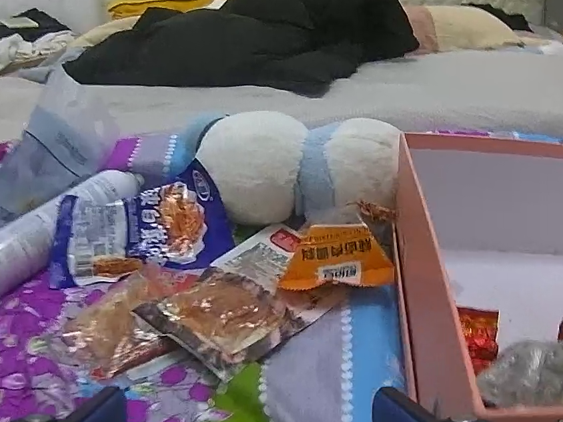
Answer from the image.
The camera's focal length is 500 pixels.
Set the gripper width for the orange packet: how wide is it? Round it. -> 5cm.
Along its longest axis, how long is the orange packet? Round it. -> 8cm.
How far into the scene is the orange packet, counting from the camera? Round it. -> 40cm.
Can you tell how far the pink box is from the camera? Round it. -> 42cm.
